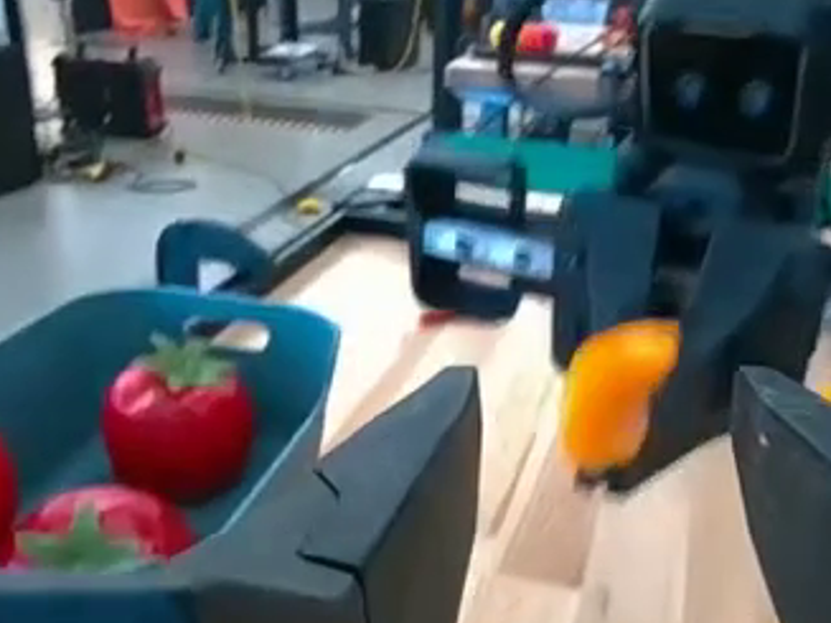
To line the gripper up with the blue basket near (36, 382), it needs to move 25.1 cm left.
